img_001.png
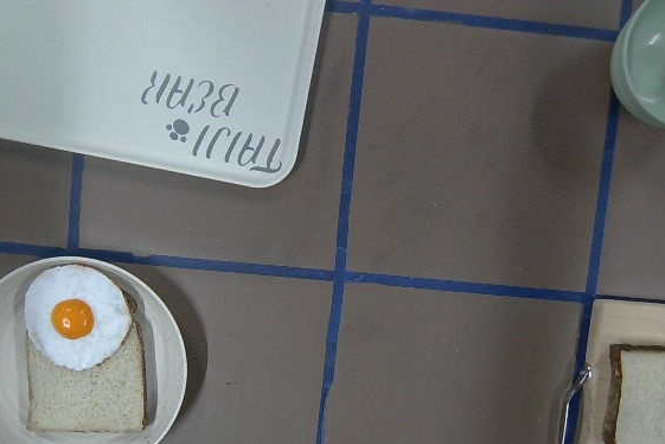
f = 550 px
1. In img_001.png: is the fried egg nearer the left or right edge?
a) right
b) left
b
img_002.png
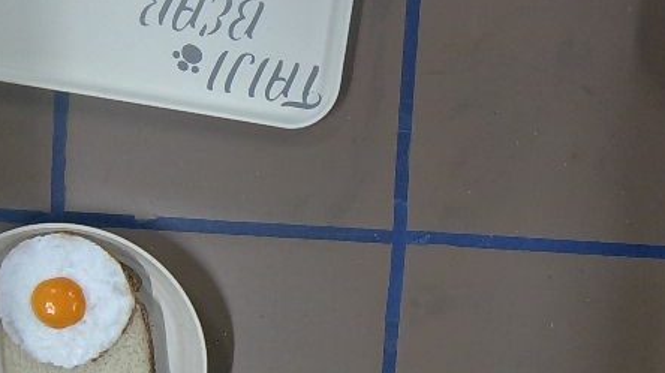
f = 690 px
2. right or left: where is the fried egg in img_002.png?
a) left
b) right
a
